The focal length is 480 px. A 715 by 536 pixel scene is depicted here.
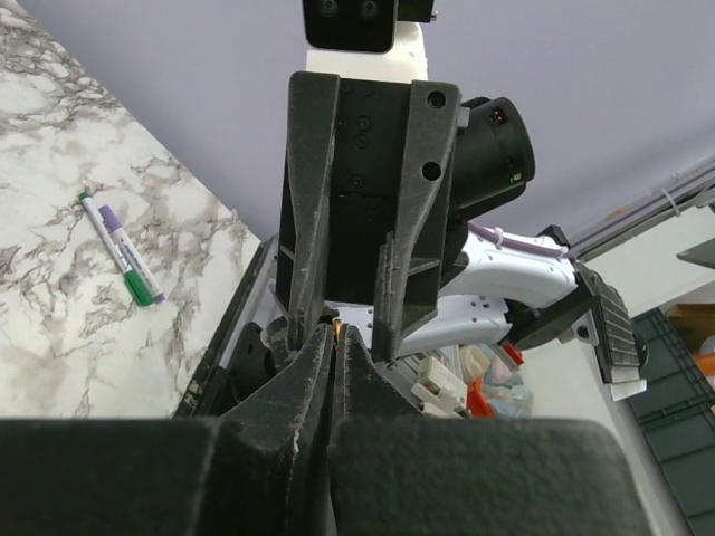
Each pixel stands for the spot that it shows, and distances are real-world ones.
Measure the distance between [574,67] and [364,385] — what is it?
659mm

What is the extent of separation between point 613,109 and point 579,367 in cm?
224.0

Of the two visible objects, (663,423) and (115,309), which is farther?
(663,423)

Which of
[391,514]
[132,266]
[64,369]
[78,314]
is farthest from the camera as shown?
[132,266]

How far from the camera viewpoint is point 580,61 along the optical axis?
2.022 feet

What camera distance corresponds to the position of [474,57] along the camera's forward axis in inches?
24.58

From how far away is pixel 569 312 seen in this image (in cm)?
50.1

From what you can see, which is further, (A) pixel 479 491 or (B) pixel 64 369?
(B) pixel 64 369

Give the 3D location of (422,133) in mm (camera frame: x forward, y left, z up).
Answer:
(197, -27, 55)

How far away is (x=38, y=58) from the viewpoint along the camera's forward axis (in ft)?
1.92

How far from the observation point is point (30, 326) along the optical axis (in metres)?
0.41

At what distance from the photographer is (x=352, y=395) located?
88 mm

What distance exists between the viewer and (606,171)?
69.7 centimetres

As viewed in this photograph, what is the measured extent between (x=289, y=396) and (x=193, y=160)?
2.345 ft

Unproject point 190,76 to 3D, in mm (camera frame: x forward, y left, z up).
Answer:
(669, 231, 264)

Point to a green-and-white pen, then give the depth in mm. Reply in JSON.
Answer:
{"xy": [115, 249], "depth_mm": 519}

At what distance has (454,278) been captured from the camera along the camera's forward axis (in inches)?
15.13

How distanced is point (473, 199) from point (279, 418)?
244mm
